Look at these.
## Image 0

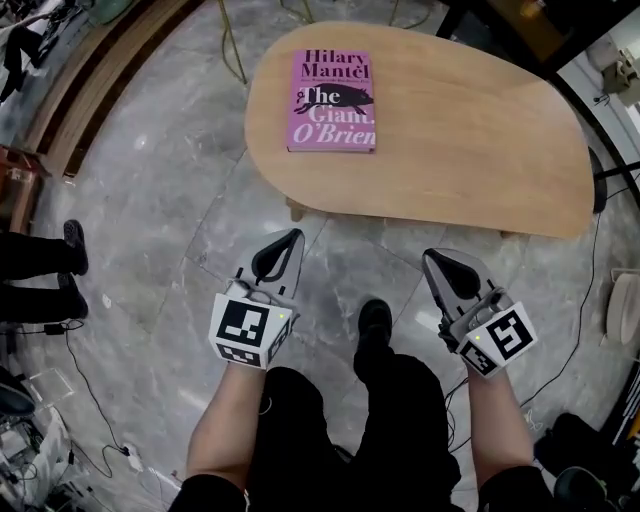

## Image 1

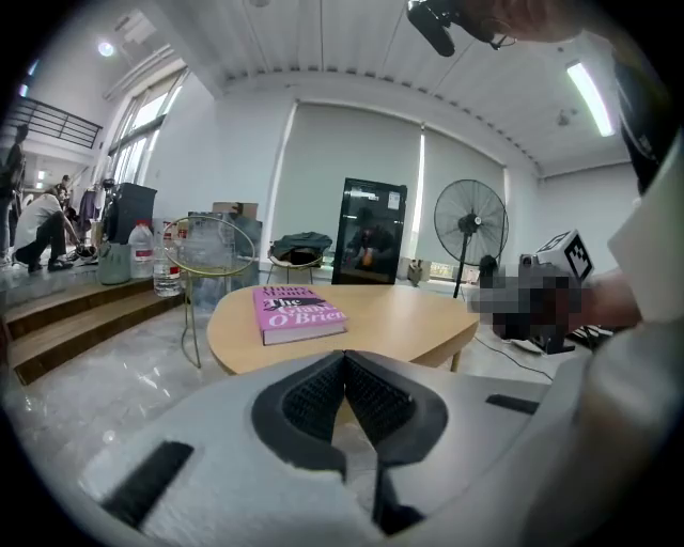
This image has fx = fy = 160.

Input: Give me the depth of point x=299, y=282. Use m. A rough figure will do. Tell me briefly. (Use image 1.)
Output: Somewhere near 1.6 m.
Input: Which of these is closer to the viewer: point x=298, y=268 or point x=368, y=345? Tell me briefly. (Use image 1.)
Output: Point x=368, y=345 is the nearer one.
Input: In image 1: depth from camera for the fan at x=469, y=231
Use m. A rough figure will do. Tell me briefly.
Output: The depth is 1.2 m.
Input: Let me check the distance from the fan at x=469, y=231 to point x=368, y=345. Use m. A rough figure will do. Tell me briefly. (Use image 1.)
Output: approx 1.6 m
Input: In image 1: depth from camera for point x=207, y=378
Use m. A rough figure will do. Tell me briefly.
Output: Maybe 0.5 m.
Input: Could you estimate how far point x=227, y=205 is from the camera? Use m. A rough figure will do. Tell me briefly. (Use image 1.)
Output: About 1.5 m from the camera.
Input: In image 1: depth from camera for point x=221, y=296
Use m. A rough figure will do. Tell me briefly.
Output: Point x=221, y=296 sits about 1.1 m away.
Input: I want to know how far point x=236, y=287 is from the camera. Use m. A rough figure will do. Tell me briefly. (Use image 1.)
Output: Point x=236, y=287 sits about 1.2 m away.
